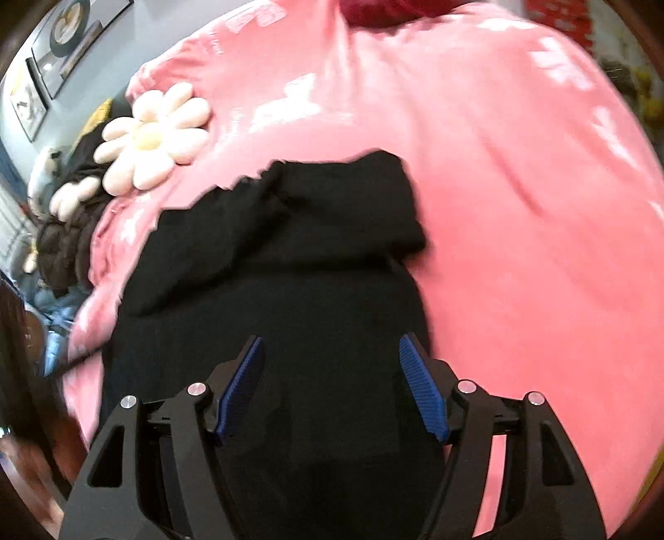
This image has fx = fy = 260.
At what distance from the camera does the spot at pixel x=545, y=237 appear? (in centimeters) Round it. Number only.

21

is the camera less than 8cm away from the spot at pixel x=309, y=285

no

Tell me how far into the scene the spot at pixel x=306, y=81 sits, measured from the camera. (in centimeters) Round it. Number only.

63

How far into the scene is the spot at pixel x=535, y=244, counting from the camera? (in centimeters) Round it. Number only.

21

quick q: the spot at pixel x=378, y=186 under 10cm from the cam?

no

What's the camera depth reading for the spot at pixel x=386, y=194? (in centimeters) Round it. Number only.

23

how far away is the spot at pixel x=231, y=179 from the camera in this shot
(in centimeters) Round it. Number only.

42

